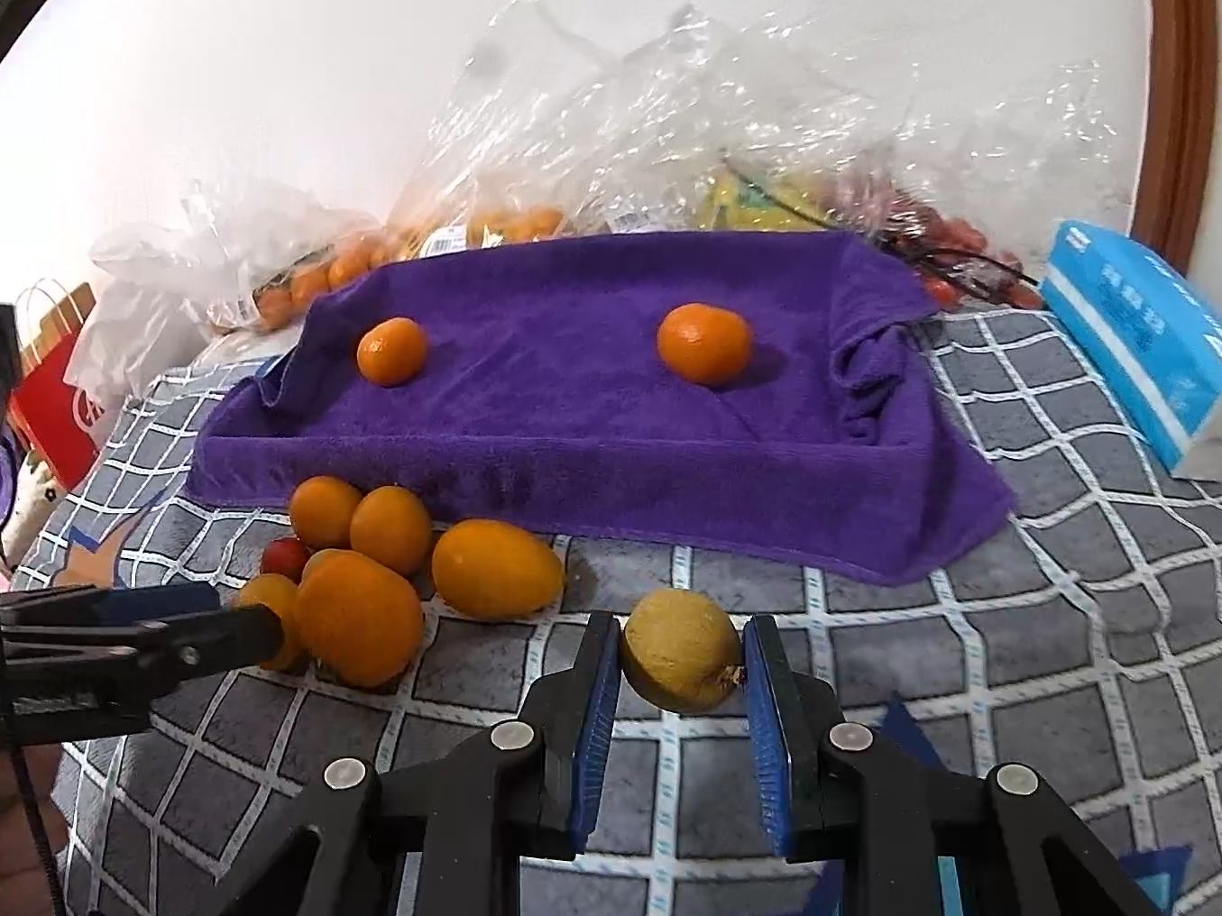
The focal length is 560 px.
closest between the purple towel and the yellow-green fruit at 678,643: The yellow-green fruit
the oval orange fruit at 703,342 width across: 0.042 metres
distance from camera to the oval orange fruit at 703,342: 0.230 metres
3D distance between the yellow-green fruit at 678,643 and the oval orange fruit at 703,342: 0.153 metres
